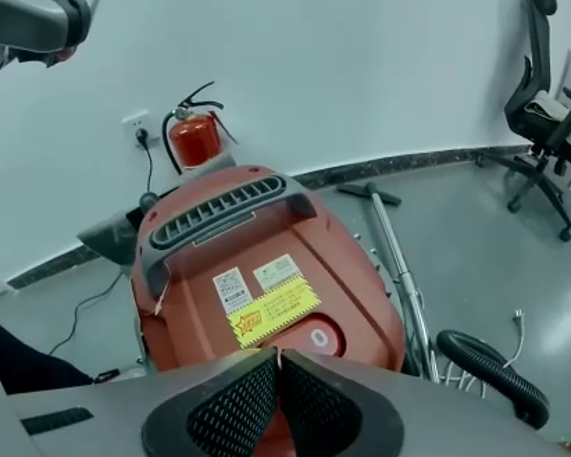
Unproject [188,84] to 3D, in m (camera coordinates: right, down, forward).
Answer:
(-0.263, -0.402, 0.488)

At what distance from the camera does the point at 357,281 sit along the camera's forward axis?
0.15 m

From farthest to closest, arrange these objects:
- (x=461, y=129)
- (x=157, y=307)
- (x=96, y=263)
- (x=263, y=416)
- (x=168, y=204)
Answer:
(x=461, y=129) → (x=96, y=263) → (x=168, y=204) → (x=157, y=307) → (x=263, y=416)

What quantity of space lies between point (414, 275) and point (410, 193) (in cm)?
42.0

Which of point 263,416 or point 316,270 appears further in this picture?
point 316,270

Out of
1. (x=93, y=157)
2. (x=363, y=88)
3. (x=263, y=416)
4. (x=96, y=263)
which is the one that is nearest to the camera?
(x=263, y=416)

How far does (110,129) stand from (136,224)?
47.8 centimetres

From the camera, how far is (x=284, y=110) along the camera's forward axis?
2.052 feet

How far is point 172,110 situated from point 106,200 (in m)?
0.42

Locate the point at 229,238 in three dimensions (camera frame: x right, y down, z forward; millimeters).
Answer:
(-43, 7, 158)

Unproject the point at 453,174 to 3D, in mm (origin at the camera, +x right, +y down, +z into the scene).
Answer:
(902, -303, 950)

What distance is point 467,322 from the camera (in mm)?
465

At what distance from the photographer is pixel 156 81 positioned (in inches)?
17.79

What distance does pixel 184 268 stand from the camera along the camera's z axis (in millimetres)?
145

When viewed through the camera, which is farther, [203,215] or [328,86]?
[328,86]

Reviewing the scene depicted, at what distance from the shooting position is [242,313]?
5.14 inches

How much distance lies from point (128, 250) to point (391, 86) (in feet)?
2.99

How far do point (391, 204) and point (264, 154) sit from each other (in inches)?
20.89

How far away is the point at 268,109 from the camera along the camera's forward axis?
609 mm

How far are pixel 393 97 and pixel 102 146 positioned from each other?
1.01 metres

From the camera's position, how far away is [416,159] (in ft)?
3.02

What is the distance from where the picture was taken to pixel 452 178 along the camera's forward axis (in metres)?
0.92
